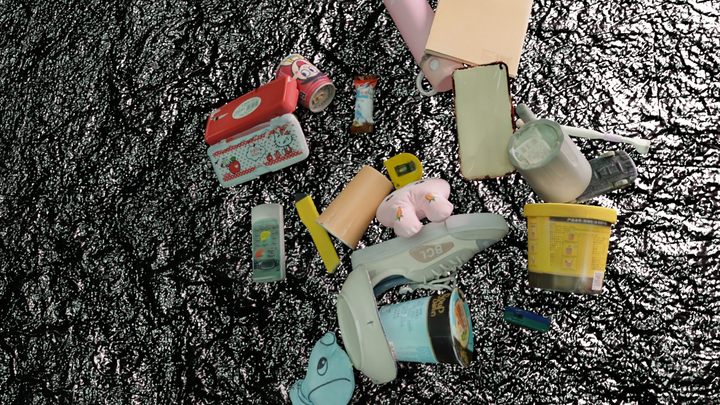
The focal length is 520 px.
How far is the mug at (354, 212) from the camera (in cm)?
82.9
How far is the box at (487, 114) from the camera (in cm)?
77.1
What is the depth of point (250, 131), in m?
0.861
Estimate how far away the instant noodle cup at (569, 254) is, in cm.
70.5
